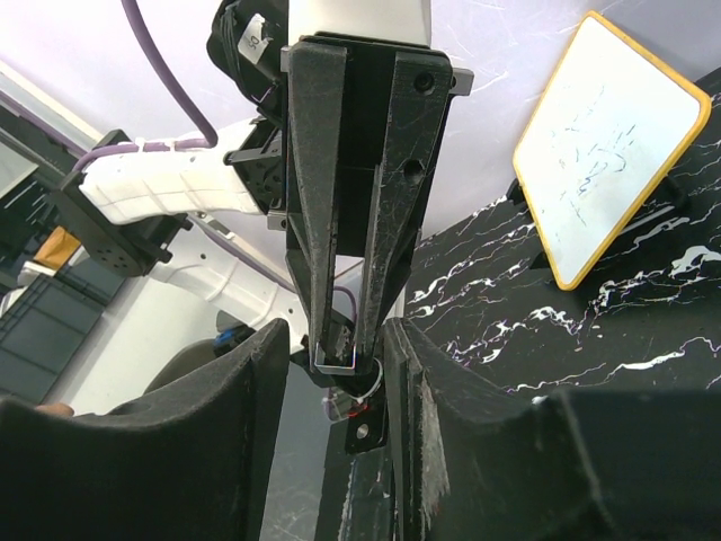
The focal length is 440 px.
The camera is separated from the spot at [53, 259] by 223 centimetres.
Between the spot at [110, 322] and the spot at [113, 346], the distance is 13 centimetres.
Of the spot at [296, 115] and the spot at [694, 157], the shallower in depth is the spot at [296, 115].
